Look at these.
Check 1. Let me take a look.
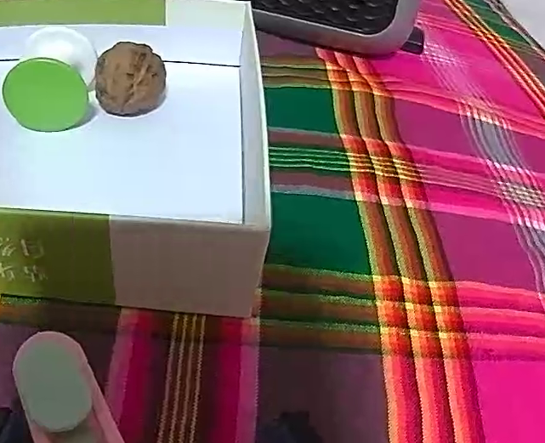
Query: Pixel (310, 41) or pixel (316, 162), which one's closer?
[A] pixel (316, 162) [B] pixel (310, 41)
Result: A
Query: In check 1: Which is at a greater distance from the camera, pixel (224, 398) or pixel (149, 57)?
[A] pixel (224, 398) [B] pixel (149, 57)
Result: B
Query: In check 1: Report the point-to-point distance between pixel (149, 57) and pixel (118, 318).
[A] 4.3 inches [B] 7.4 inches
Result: A
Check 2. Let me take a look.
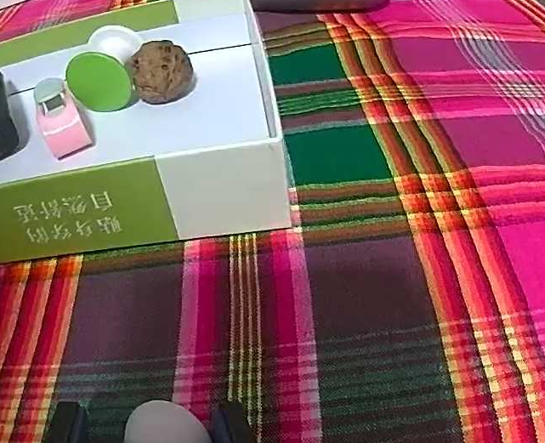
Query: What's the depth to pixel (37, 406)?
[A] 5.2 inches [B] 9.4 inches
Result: A
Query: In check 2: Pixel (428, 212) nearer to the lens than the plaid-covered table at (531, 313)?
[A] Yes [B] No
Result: B
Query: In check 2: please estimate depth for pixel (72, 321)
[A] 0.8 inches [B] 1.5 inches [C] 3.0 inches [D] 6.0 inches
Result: D
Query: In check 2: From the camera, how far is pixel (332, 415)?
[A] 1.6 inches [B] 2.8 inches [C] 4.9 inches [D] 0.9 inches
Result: C
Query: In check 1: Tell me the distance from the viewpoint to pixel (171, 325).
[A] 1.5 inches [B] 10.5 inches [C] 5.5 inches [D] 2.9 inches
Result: C
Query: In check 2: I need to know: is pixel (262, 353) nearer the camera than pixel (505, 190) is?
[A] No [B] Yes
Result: B
